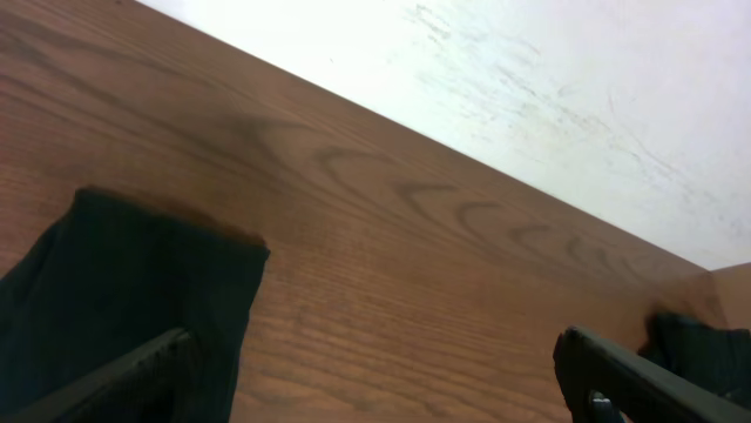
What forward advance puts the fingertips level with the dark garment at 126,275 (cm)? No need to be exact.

15 cm

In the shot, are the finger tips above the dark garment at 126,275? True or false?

False

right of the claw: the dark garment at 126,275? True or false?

False

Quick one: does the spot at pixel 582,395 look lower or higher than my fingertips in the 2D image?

Lower

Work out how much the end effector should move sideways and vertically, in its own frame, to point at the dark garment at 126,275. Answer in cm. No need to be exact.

Left: 18 cm, then down: 9 cm

